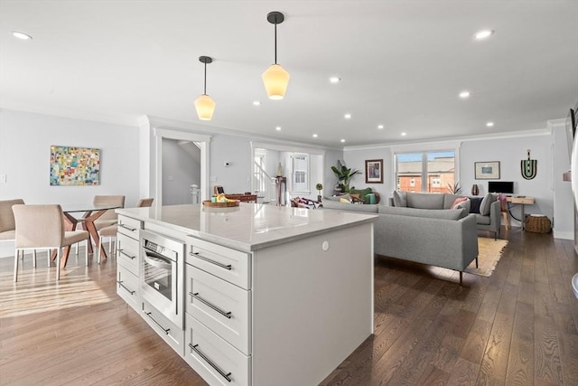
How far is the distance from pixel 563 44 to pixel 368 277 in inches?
108

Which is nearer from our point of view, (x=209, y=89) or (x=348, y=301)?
(x=348, y=301)

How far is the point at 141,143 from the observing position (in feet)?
18.2

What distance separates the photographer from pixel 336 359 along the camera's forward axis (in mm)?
1729

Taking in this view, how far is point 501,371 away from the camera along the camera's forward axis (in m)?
1.67

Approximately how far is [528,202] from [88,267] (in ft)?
28.0

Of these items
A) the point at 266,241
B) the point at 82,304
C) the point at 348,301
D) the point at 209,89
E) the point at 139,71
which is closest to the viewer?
the point at 266,241

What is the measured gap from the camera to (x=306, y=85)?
353 cm

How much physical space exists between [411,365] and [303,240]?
1106 mm

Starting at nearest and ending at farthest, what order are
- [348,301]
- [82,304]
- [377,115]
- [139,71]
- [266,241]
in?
[266,241]
[348,301]
[82,304]
[139,71]
[377,115]

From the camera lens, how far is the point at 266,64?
112 inches

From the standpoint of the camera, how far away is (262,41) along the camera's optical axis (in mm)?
2377

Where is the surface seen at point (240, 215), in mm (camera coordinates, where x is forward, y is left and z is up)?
(2188, 384, -179)

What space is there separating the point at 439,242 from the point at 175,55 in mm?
3450

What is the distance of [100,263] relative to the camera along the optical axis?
3.86 metres

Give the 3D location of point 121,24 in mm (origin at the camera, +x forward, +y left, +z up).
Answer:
(2143, 1303, 1306)

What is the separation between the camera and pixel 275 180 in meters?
10.7

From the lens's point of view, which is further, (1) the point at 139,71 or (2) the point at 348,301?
(1) the point at 139,71

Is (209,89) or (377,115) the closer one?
(209,89)

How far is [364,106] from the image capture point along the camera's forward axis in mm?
4543

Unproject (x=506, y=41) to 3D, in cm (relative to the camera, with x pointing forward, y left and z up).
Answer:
(242, -191, 133)

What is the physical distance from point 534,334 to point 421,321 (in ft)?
2.50

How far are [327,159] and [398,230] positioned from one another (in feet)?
20.7
